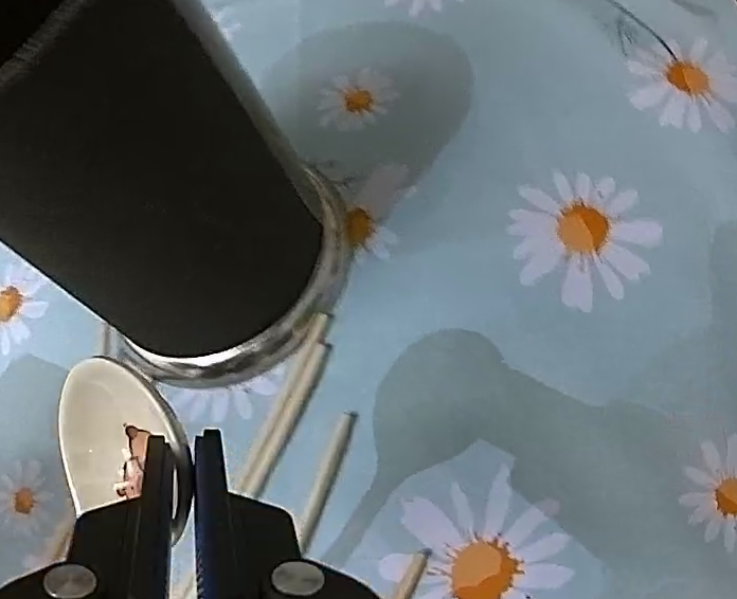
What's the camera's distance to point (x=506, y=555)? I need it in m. It's about 0.205 meters away.
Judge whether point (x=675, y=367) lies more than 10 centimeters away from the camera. Yes.
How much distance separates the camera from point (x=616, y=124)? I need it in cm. Approximately 26.7 centimeters.
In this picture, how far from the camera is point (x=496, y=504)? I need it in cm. I'd say 21.4 centimeters.
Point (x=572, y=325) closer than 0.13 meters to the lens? No.
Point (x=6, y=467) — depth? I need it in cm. That's 26.9 centimeters.
